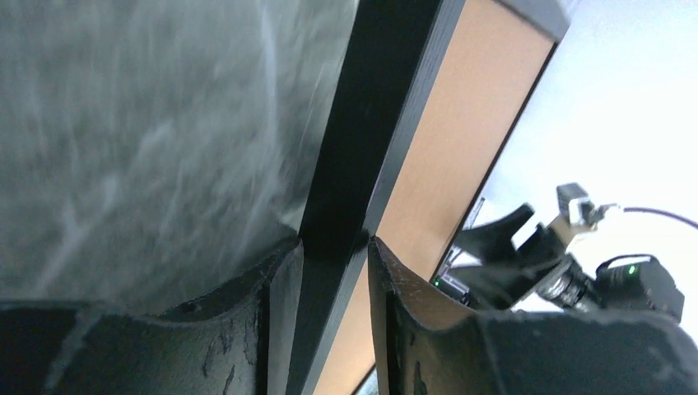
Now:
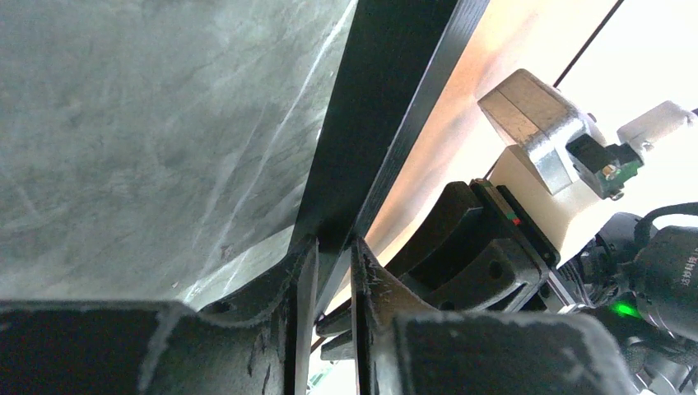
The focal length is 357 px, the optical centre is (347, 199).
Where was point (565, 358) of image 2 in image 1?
on the gripper
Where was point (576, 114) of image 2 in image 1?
moved
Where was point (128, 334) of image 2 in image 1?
on the gripper
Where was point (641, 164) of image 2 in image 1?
moved
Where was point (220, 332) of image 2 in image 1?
on the gripper
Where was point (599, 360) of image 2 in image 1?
on the gripper
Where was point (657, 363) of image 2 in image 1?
out of view
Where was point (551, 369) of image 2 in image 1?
on the gripper
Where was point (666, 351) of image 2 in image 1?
out of view
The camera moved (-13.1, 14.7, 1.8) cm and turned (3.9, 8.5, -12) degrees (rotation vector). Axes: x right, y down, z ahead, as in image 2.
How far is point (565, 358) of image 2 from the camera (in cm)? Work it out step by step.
Match in image 1: it moves with the camera, so can't triangulate
Depth ≈ 3.1 cm
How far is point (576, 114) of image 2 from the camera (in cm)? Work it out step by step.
Match in image 1: it moved, so can't triangulate
Depth ≈ 12.5 cm
